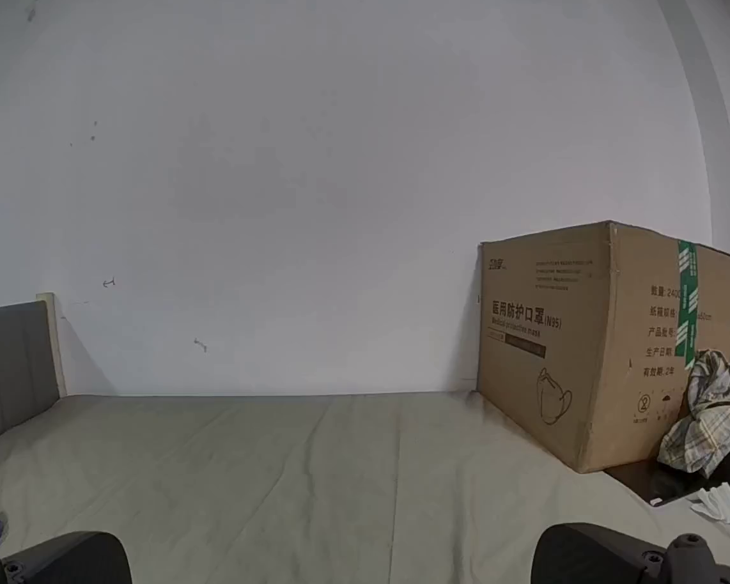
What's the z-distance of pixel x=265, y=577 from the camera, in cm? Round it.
34
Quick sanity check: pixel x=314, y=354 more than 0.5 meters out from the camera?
Yep.
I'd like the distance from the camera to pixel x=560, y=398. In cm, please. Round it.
71
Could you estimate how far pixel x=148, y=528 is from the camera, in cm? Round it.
40
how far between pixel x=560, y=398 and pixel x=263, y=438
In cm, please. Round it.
68
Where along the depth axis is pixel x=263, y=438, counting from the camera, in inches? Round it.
30
